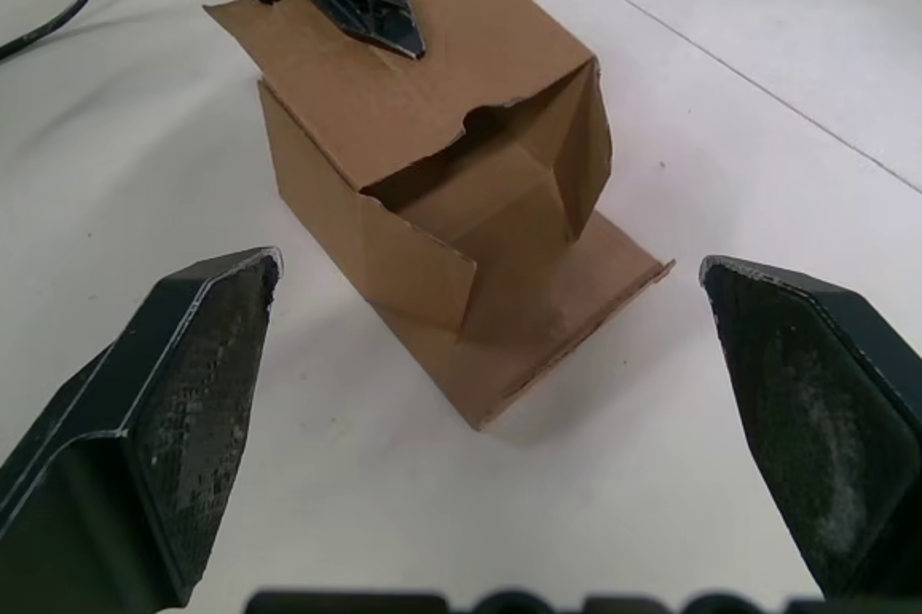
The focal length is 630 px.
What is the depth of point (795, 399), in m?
0.077
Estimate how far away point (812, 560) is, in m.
0.073
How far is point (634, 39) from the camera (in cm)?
34.2
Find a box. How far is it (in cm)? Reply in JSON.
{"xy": [474, 163], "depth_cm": 27.2}
